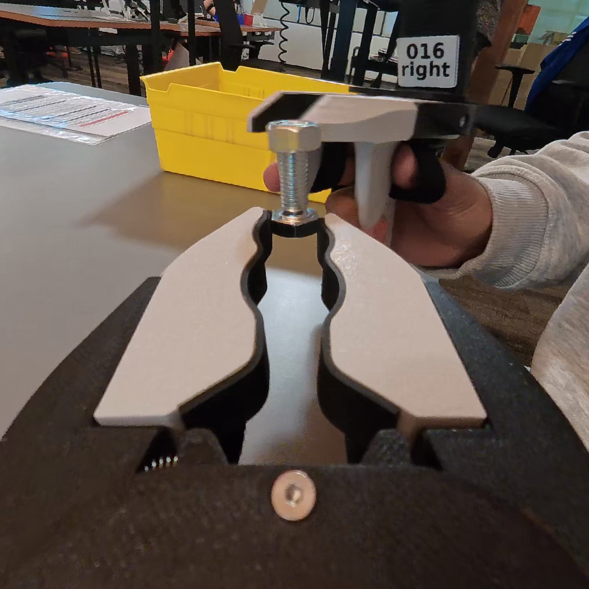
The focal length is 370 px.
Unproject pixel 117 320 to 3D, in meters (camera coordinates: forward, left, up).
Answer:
(0.085, 0.039, -0.005)

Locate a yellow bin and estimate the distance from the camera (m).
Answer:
(212, 135), 0.379 m

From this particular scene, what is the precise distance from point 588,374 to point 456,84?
0.191 meters

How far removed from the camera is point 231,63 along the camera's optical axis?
3365mm

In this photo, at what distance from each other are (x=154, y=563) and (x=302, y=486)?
0.77 inches

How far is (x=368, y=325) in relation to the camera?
3.26 inches

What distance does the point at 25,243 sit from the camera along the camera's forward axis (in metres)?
0.292

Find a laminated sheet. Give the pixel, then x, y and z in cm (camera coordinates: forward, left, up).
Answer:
(30, 111), at (54.2, 40.8, 28.7)

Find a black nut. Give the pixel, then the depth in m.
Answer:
(291,229), 0.126 m

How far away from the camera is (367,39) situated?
2194 millimetres

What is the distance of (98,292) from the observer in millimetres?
260

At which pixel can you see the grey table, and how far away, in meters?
(1,255), 0.277 meters

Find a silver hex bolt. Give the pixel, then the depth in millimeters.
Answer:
(292,168), 116 millimeters

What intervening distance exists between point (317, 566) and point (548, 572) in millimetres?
27

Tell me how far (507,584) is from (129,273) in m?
0.280

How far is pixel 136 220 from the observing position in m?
0.337

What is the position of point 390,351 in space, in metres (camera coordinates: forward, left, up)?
(0.077, -0.019, -0.011)

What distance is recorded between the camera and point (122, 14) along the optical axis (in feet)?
8.122

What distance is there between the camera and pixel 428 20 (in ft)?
0.649
